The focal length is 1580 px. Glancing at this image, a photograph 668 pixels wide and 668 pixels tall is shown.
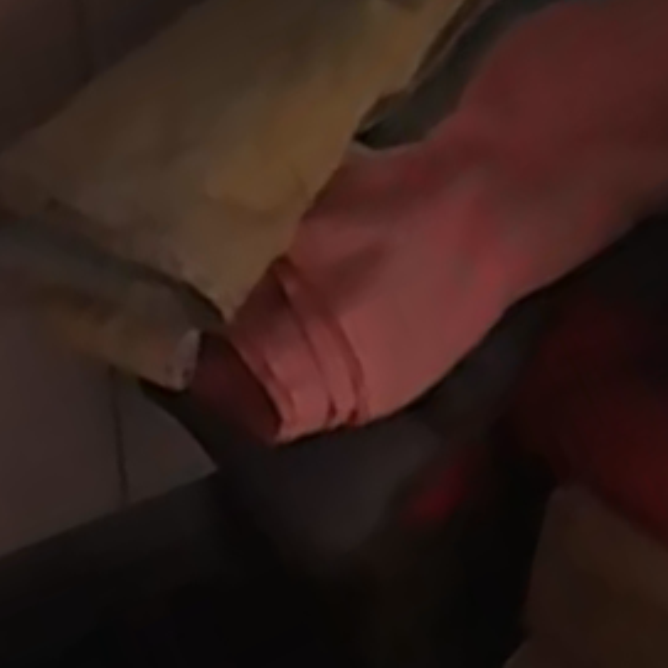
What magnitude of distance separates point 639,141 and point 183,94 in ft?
0.916

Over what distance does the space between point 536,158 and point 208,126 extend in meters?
0.210

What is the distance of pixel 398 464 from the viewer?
88.4cm

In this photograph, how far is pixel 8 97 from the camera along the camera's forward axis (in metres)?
0.994

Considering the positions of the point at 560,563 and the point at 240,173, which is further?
the point at 560,563

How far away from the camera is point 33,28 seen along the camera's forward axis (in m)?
0.958

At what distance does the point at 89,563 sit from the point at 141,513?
0.171ft

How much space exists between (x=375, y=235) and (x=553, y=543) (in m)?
0.207

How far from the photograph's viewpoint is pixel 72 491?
3.773 ft

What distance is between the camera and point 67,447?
112.9cm

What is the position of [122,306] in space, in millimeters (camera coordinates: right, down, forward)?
(-118, -15, 877)

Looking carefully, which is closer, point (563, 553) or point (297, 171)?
point (297, 171)

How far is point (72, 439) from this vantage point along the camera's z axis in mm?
1127

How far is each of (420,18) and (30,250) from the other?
25.5cm

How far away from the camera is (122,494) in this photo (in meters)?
1.170

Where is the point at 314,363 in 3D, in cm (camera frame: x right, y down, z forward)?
(-1.1, 1.6, 84.6)

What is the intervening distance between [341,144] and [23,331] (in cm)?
33.2

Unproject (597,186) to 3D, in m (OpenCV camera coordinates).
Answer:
(0.157, -0.089, 0.947)

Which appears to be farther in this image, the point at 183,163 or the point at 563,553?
the point at 563,553

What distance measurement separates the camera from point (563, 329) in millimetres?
963

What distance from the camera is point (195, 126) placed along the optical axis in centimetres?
82.6
